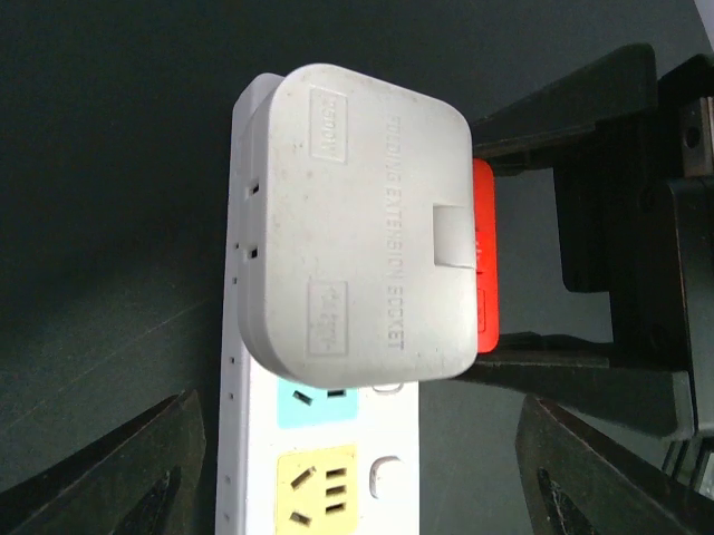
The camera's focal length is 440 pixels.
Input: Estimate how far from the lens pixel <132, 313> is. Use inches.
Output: 6.2
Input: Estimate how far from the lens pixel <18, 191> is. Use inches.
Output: 5.6
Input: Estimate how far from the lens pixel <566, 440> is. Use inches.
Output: 2.9
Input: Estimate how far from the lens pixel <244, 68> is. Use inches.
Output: 7.4
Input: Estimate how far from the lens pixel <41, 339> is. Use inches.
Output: 5.6
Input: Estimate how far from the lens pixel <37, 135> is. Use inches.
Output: 5.8
